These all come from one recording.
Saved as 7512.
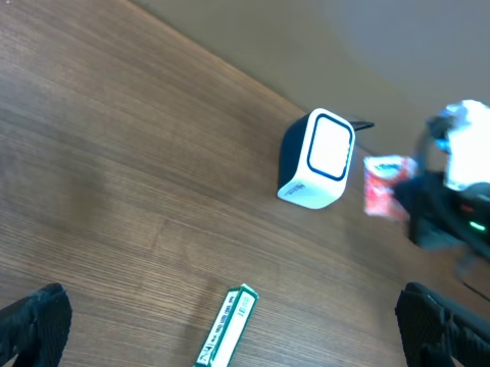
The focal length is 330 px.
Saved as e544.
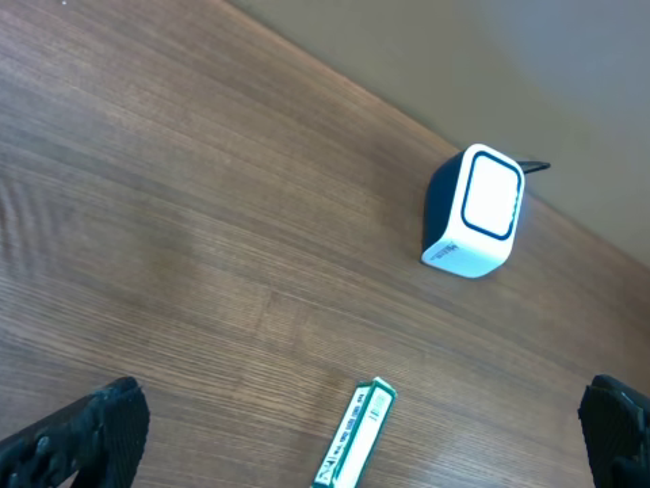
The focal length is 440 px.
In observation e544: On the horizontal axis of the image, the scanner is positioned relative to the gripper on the right.
